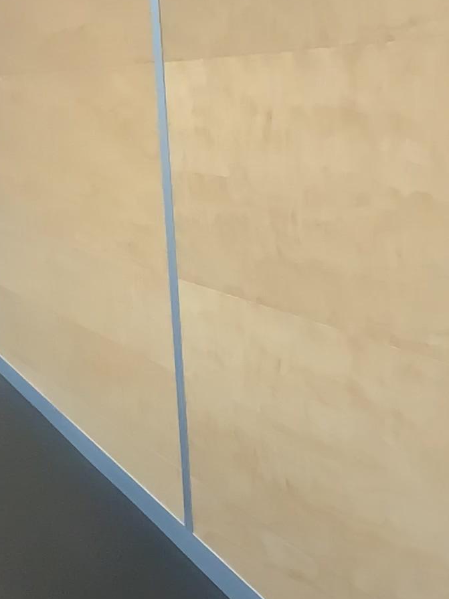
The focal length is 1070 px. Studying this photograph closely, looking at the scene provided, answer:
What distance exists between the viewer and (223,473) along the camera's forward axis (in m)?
2.48

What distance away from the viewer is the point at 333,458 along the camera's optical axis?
2.06 metres

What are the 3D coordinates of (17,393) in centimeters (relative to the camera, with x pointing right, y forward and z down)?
(-74, 378, 34)

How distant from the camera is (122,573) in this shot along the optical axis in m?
2.61

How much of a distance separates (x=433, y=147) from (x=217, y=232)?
2.45 ft

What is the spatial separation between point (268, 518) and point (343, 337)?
552 millimetres

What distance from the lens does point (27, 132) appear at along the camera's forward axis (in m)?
3.32

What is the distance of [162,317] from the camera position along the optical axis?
2.64 metres

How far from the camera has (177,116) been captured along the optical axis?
7.91ft

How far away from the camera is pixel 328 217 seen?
195cm

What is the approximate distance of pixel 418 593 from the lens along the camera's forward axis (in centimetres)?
188

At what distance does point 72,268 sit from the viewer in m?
3.14

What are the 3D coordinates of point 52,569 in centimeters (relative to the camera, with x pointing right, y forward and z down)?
(-43, 263, 67)

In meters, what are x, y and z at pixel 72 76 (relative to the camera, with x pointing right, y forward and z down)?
(-0.42, 2.91, -0.61)
